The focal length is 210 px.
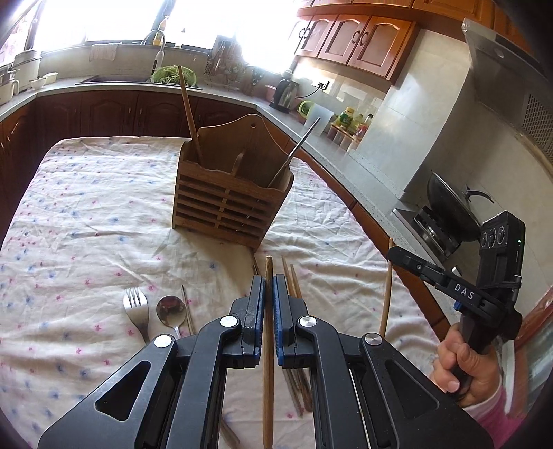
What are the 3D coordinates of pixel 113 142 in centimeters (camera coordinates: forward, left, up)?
(39.4, 37.3, 20.6)

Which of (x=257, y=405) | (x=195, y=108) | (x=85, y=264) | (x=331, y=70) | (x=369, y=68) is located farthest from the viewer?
(x=331, y=70)

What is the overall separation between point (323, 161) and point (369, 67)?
25.37 inches

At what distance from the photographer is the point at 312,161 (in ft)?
2.611

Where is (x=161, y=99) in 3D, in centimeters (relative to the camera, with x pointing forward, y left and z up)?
(91.7, 57.0, 69.8)

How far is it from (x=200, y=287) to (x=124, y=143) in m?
0.413

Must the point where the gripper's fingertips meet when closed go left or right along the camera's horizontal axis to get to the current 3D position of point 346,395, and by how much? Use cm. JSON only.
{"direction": "right", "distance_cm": 2.3}

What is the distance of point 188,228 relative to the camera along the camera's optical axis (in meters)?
0.321

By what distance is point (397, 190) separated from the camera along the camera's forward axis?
0.794m

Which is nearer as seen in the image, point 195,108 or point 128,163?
point 128,163

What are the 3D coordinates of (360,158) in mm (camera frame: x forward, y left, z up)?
(954, -472, 340)

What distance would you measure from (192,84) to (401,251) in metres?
1.442

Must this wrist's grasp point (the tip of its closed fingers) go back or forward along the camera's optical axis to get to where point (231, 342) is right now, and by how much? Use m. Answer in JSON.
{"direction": "back", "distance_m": 0.057}

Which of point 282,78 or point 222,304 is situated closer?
point 222,304

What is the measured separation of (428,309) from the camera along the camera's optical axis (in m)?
0.407

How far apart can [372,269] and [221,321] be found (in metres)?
0.418

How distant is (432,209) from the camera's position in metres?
0.611

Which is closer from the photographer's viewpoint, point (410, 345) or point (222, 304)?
point (222, 304)

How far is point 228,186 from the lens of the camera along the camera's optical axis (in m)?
0.266

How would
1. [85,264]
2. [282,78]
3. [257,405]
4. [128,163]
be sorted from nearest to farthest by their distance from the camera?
[257,405] < [85,264] < [128,163] < [282,78]

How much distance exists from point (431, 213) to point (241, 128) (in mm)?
731

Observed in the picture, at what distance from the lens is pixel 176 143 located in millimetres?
478

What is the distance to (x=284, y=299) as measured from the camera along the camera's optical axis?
0.318 ft

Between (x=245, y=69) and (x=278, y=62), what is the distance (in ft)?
1.801

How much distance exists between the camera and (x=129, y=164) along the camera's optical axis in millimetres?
375

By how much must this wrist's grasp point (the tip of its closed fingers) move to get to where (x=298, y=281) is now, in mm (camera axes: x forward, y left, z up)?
(199, -51, -52)

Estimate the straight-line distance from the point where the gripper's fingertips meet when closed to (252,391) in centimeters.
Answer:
15.3
